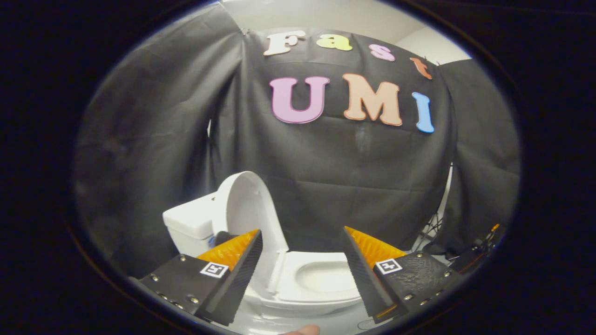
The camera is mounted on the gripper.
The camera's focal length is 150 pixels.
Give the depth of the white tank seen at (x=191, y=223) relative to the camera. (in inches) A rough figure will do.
roughly 9 inches
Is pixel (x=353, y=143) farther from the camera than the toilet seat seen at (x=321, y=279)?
yep
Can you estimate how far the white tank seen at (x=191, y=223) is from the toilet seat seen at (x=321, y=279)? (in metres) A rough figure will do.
roughly 0.54 metres
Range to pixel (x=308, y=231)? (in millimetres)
roughly 815 millimetres
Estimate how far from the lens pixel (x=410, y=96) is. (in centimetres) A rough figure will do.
roughly 67 centimetres
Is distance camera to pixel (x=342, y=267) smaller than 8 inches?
nope
